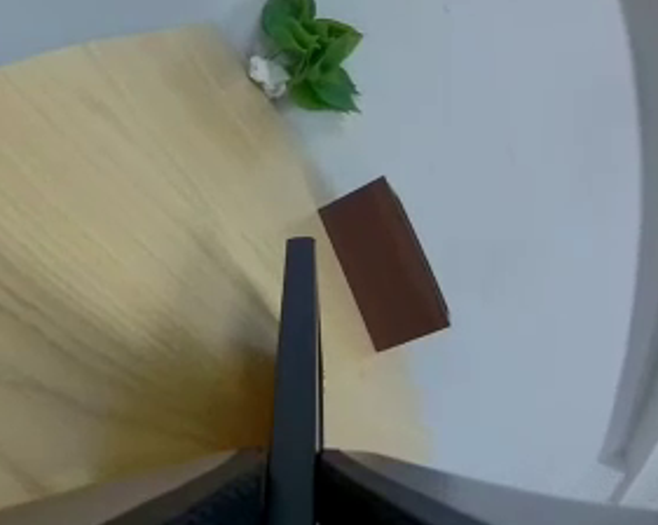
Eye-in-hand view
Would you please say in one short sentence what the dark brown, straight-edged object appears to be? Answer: It appears to be a rectangular block or box.
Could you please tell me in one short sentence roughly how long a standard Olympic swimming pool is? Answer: A standard Olympic swimming pool is 50 metres long.
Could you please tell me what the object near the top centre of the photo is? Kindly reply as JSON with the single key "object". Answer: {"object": "small leafy plant"}
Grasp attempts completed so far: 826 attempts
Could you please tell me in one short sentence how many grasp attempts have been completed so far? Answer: So far, 826 grasp attempts have been completed.
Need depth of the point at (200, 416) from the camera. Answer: 6.0 inches
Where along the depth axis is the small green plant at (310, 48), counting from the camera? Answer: 17.4 inches
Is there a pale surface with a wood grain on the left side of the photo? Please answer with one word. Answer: Yes
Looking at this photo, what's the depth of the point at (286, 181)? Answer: 16.7 inches
